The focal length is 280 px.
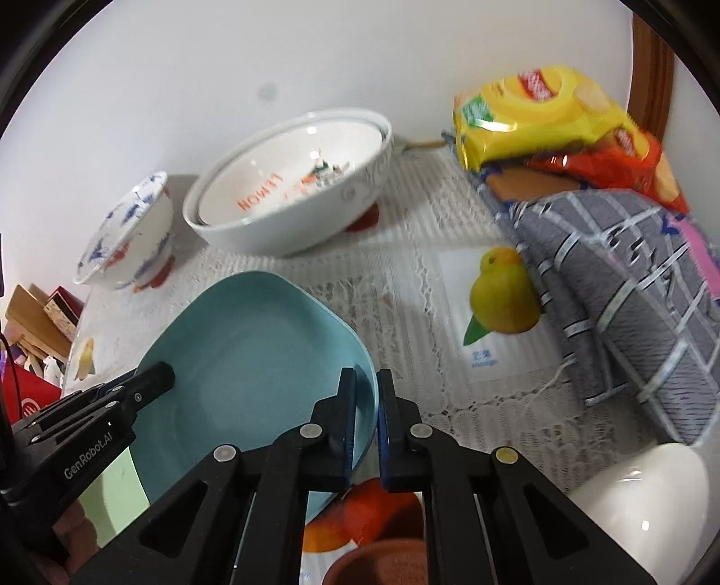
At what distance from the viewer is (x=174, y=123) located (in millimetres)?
228

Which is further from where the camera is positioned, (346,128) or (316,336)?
(346,128)

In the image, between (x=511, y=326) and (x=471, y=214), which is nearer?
(x=511, y=326)

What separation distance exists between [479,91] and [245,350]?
307 mm

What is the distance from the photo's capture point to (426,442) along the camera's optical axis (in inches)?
2.77

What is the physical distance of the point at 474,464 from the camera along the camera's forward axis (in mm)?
64

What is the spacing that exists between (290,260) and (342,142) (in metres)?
0.140

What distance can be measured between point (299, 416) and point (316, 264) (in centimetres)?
12.0

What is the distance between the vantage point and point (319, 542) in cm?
11.0

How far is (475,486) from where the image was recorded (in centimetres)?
6.0

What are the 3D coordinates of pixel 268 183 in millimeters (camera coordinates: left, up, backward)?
(108, 136, -272)

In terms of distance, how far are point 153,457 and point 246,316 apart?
0.366ft

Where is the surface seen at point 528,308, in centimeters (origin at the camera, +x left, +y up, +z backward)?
(-10.6, -0.1, -15.8)

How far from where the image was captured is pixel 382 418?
8.6cm

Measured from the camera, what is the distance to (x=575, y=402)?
120mm

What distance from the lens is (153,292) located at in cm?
25.1

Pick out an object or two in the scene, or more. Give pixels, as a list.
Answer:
- white rounded vessel (644,491)
- grey checked cloth (621,279)

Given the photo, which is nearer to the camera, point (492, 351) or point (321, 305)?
point (321, 305)
